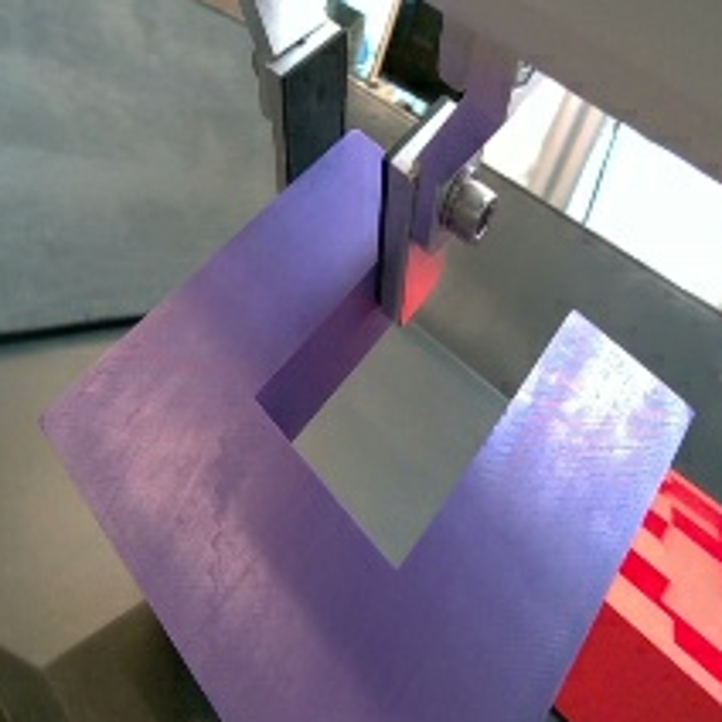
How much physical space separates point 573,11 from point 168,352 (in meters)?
0.129

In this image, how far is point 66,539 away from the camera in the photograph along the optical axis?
8.07 inches

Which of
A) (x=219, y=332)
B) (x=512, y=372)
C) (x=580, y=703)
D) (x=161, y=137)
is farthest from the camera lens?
(x=512, y=372)

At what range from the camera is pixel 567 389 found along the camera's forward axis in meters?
0.165

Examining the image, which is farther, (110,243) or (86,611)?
(110,243)

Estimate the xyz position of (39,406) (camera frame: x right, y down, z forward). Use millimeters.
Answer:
(-156, 17, 248)

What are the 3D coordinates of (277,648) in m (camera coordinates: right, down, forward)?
(-0.021, 0.055, 0.134)

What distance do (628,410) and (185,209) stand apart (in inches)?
12.62

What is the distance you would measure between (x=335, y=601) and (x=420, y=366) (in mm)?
386

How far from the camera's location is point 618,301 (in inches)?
20.39

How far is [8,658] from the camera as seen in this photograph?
140 millimetres

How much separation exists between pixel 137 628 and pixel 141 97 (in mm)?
295

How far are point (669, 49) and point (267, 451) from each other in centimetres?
11.8

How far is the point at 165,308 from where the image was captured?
17.2 centimetres

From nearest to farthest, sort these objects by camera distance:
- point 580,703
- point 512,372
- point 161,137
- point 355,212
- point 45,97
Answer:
point 355,212 → point 580,703 → point 45,97 → point 161,137 → point 512,372

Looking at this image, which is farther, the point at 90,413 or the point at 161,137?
the point at 161,137

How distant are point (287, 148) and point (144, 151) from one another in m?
0.216

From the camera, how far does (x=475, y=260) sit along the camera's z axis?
57.0cm

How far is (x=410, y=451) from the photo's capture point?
1.269 feet

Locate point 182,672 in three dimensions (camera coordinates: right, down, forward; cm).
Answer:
(-6.2, 8.1, 18.1)

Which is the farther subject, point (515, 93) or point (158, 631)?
point (158, 631)

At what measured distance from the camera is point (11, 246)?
273 mm

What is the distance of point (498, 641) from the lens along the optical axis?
5.37 inches
